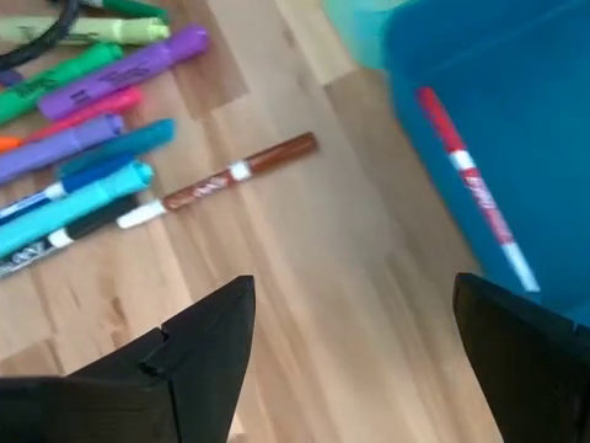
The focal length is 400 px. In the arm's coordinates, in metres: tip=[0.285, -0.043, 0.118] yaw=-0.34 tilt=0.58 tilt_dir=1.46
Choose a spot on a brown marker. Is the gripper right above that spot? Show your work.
Brown marker: at (242, 170)
Going straight down, the gripper lands at: (373, 296)
Gap right in the picture ~ -0.079 m
Gap up in the picture ~ 0.077 m
Picture right, in the arm's axes = (cos(yaw), sin(yaw)) = (cos(-0.34), sin(-0.34)) = (0.943, -0.333)
Picture up, in the arm's axes = (-sin(yaw), cos(yaw)) = (0.333, 0.943)
Move = gap right * picture right + gap up * picture up = -0.079 * (0.943, -0.333) + 0.077 * (0.333, 0.943) = (-0.049, 0.099) m
Goal = tip + move = (0.285, -0.043) + (-0.049, 0.099) = (0.236, 0.056) m
Length of the move = sqrt((-0.049)**2 + 0.099**2) = 0.110 m
Lined up (within 0.02 m)? 0.110 >= 0.02, so no
